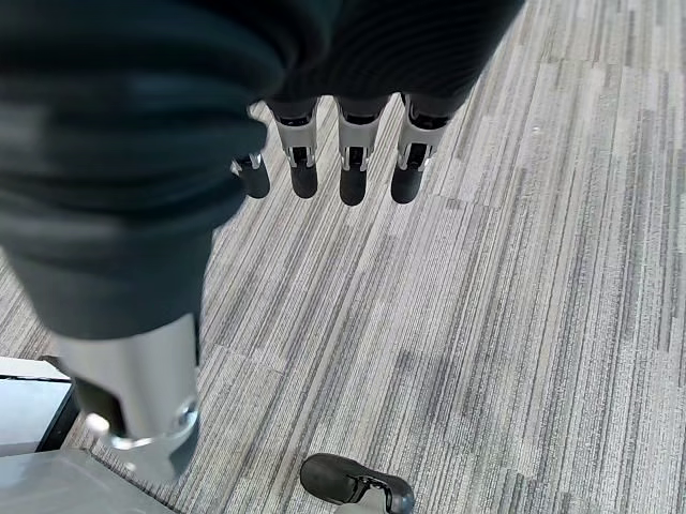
In the real scene, pixel [53, 347] and pixel [643, 356] are separated by 117.6 centimeters, point to point.
Between pixel [244, 224] and pixel [643, 356], the greater distance from the camera belongs to pixel [244, 224].
Along the camera's viewing axis, pixel [418, 399] is 60.9 centimeters out.
distance from pixel [418, 399] to pixel [244, 224] is roughly 52.4 centimeters
